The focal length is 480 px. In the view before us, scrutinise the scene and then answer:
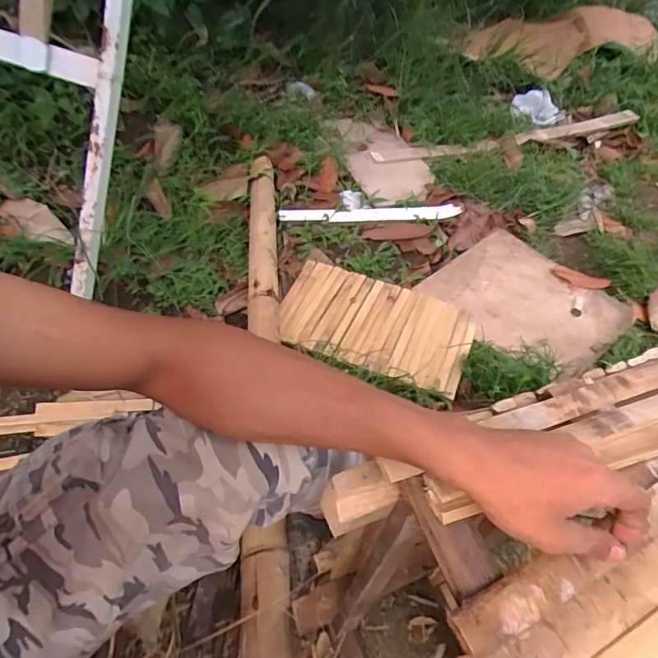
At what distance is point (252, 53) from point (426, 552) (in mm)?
1962

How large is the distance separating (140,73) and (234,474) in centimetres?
146.0

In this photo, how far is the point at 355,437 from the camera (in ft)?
1.11

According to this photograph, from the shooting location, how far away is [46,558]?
0.39 m

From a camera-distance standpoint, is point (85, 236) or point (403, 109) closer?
point (85, 236)

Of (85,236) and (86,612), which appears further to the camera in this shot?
(85,236)

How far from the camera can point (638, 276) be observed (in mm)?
1344

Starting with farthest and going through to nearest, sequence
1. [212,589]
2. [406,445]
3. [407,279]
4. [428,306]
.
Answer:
[407,279] > [428,306] > [212,589] > [406,445]

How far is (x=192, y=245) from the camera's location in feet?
4.18

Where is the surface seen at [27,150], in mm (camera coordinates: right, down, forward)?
(-807, -477, 1287)

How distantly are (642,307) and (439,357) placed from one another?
0.65 m

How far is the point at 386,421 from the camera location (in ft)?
1.09

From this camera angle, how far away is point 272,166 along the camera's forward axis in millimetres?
1476

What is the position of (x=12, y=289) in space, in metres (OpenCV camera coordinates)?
(-0.184, -0.023, 0.280)

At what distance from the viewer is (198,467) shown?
38.0cm

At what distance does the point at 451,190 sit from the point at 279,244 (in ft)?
2.00

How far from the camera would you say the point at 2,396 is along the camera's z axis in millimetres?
966

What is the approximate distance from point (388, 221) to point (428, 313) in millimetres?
410

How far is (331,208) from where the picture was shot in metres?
1.44

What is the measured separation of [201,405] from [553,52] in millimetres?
2442

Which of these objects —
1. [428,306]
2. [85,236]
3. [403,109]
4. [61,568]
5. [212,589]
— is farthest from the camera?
[403,109]

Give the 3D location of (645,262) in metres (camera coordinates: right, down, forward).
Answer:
(0.896, -0.188, 1.362)

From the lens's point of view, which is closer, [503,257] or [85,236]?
[85,236]
